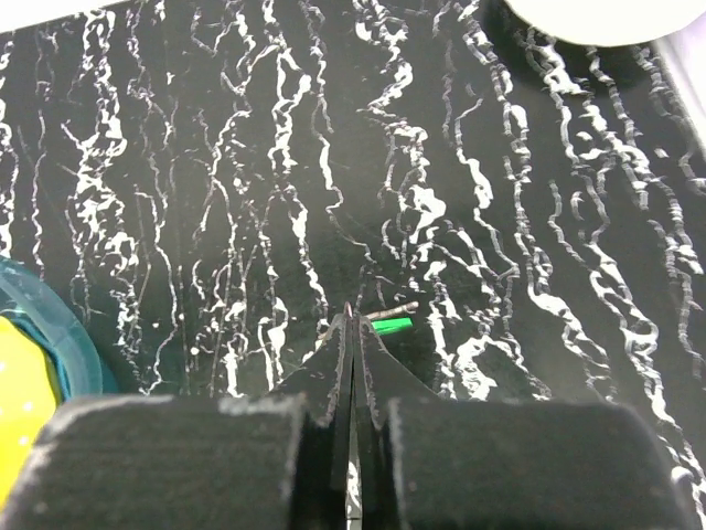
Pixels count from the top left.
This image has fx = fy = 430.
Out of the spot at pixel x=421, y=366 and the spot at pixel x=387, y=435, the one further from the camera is the spot at pixel x=421, y=366.
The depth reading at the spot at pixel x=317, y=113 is 0.454 m.
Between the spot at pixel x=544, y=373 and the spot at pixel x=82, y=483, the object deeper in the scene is the spot at pixel x=544, y=373.
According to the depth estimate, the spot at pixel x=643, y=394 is 0.350 m from the camera.
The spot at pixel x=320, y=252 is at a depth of 0.414 m.
